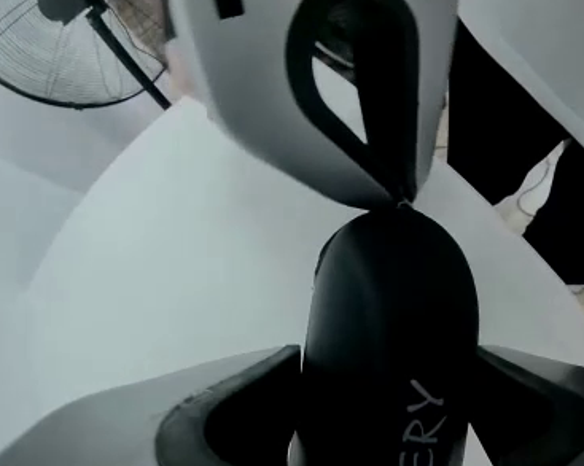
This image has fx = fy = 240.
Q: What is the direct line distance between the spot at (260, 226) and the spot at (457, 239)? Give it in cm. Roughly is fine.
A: 13 cm
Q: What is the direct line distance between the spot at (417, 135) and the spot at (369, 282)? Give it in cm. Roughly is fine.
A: 6 cm
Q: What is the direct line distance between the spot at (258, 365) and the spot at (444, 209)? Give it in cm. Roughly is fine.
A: 12 cm
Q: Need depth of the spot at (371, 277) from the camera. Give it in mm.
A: 92 mm
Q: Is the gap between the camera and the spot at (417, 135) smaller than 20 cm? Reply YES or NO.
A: YES
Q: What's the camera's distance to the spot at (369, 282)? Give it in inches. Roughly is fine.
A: 4 in
